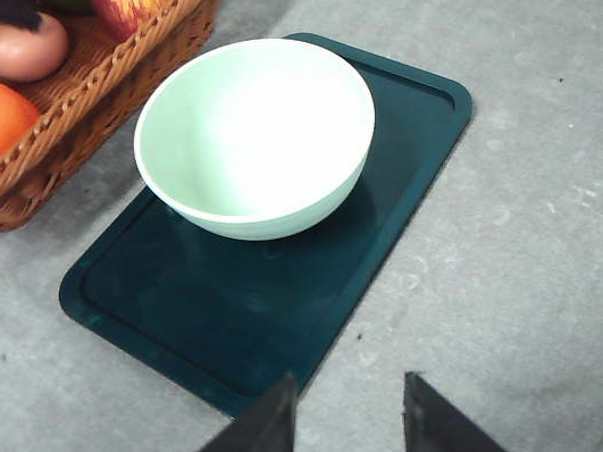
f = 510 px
Find the true width of the bowl. Answer in inches. 5.3 in
For the log: distance between the egg near (18, 53) and the bowl near (253, 137), in inches? 7.3 in
Which of the tray near (226, 315) or the egg is the shorter distance from the camera? the tray
